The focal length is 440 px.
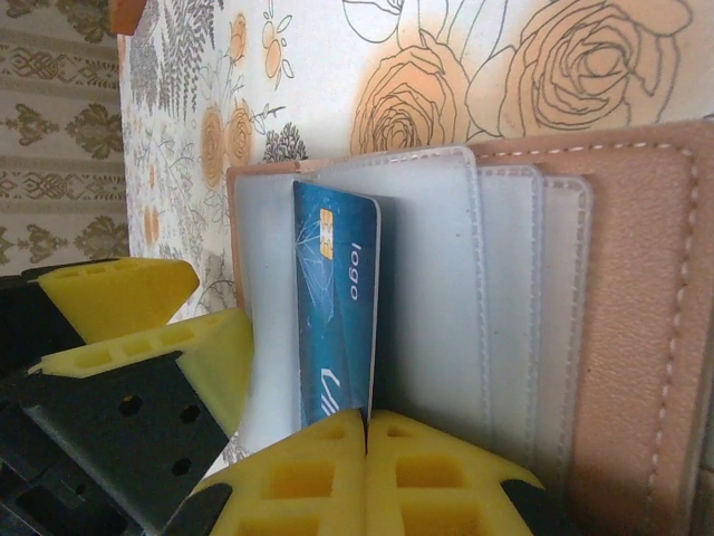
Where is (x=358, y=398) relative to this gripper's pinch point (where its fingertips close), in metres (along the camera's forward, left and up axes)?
(0.002, 0.002, 0.007)

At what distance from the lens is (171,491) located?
13.1cm

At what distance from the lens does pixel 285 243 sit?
136 millimetres

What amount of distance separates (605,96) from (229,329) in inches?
4.95

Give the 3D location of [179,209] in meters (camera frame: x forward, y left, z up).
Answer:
(0.284, 0.119, 0.038)

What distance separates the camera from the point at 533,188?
0.224 ft

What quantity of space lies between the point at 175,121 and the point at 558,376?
27.8 cm

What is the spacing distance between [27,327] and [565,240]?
0.669 ft

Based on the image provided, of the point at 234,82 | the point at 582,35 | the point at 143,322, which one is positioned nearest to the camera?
the point at 582,35

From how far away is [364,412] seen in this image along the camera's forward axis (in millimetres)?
89

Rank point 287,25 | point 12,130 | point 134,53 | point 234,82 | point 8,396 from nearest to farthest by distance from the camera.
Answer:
point 8,396, point 287,25, point 234,82, point 134,53, point 12,130

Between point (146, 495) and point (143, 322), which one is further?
point (143, 322)

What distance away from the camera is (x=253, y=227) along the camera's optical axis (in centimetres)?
15.2

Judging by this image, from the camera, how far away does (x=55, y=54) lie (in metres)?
0.518

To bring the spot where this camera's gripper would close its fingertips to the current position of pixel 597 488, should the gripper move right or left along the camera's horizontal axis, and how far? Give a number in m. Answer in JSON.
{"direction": "right", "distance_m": 0.034}

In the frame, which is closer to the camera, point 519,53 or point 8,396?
point 519,53

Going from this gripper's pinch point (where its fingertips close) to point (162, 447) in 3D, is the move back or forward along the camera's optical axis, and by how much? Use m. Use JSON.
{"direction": "forward", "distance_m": 0.033}

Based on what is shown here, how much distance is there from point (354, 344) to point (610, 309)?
2.06 inches

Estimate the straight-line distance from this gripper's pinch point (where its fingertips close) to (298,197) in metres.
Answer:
0.062

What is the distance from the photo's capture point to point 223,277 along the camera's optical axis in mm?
215

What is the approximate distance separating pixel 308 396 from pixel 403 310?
4.5 centimetres

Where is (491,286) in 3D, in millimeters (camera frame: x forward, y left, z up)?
(76, -23, -3)

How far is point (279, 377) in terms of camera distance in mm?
149

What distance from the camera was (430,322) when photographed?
0.290 feet

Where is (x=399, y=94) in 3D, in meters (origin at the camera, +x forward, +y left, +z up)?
(0.097, -0.009, 0.039)

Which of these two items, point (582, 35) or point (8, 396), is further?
point (8, 396)
